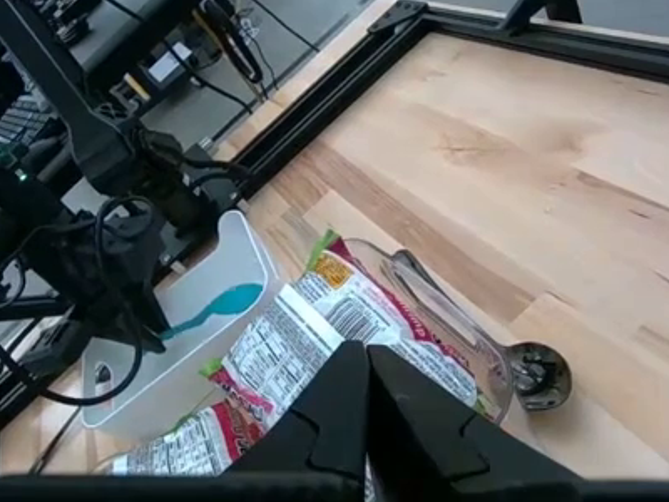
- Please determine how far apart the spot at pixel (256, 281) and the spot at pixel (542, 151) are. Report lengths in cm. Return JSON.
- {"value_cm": 26.5}
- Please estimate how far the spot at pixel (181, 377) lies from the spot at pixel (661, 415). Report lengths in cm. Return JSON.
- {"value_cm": 33.0}
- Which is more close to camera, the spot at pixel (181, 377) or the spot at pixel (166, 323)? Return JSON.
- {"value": "spot at pixel (181, 377)"}
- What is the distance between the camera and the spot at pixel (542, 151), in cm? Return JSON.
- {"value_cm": 45.5}
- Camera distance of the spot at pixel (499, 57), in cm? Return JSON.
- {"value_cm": 56.5}
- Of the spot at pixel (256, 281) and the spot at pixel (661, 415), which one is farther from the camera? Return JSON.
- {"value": "spot at pixel (256, 281)"}
